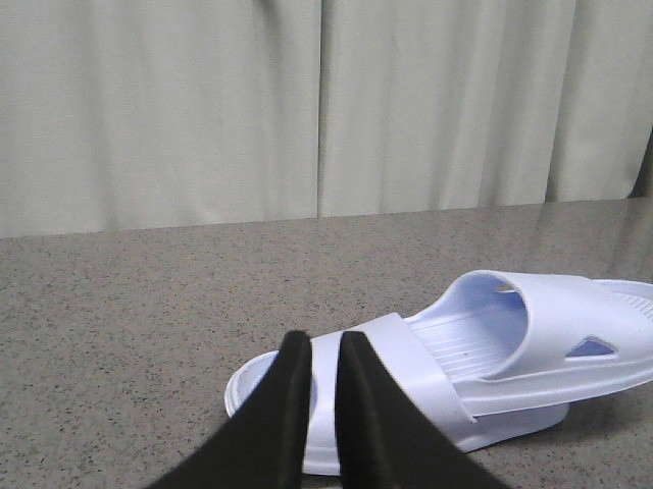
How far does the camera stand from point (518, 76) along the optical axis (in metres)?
0.717

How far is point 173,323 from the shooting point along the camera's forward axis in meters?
0.420

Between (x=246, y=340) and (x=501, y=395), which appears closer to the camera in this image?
(x=501, y=395)

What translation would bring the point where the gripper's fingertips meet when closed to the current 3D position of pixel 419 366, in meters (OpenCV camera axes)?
(0.055, 0.051, 0.181)

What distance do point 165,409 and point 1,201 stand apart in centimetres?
33.3

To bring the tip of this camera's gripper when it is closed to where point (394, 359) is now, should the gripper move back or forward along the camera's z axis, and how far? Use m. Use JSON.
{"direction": "forward", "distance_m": 0.187}

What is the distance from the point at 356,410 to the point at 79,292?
0.434 metres

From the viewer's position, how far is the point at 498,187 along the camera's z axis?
785 millimetres

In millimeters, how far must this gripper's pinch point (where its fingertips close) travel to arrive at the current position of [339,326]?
325

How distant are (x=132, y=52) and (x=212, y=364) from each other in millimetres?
342

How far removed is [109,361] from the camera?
37.0 centimetres

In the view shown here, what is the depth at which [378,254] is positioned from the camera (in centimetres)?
58.1

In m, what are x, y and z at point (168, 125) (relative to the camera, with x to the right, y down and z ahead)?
(-0.177, -0.110, 0.565)

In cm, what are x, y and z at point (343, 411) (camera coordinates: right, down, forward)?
(0.3, 3.6, 9.9)

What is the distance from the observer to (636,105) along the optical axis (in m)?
0.810

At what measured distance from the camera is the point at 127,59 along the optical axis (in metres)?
0.529

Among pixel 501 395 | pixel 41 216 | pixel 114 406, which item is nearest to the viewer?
pixel 501 395

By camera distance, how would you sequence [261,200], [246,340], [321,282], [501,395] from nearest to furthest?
[501,395]
[246,340]
[321,282]
[261,200]

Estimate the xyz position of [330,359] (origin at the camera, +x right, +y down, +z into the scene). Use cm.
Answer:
(0.2, 8.4, 31.2)

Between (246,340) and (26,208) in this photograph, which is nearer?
(246,340)

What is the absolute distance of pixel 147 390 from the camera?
345mm

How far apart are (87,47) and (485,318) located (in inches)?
17.96

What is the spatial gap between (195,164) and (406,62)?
11.59 inches

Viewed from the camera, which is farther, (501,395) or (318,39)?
(318,39)

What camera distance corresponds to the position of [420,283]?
523 mm

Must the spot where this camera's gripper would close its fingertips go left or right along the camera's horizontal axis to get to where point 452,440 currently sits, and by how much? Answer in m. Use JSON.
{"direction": "right", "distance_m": 0.073}

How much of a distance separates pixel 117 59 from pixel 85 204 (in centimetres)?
16.1
